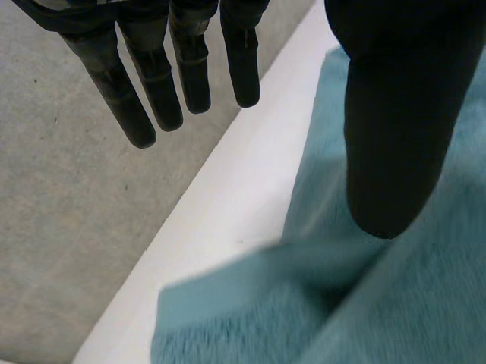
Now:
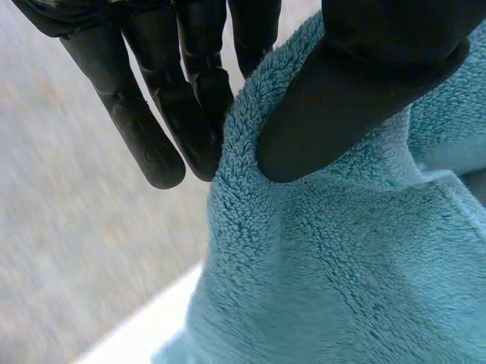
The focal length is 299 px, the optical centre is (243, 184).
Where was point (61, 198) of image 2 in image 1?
[3, 203]
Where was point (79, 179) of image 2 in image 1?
[13, 179]
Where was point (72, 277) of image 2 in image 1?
[52, 268]
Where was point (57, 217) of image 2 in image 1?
[9, 222]
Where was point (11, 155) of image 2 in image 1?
out of view
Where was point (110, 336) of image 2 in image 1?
[111, 303]
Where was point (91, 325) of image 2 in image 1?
[90, 301]
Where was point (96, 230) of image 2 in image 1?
[54, 220]
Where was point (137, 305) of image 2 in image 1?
[125, 271]
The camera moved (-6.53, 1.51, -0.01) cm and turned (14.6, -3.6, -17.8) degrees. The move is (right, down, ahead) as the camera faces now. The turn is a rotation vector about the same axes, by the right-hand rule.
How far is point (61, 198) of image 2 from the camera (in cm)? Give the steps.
Match in image 1: (3, 203)
Lens distortion: small
With the camera's turn undone = (3, 203) rotated by (-14.6, 3.6, 17.8) degrees = (22, 207)
Disparity in x = 22 − 61 = -39 px
Pixels from centre = 22 − 243 = -221 px
Depth = (focal length × move right − pixels from centre × move ahead) ÷ disparity = (299 × (-6.53) − (-221) × (-0.01)) ÷ (-39) = (-1952.47 − 2.21) ÷ (-39) = -1954.68 ÷ (-39) = 50.1 cm
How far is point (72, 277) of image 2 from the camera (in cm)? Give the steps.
Match in image 1: (52, 268)
Lens distortion: small
With the camera's turn undone = (52, 268) rotated by (-14.6, 3.6, 17.8) degrees = (34, 286)
Disparity in x = 34 − 72 = -38 px
Pixels from centre = 34 − 243 = -209 px
Depth = (focal length × move right − pixels from centre × move ahead) ÷ disparity = (299 × (-6.53) − (-209) × (-0.01)) ÷ (-38) = (-1952.47 − 2.09) ÷ (-38) = -1954.56 ÷ (-38) = 51.4 cm
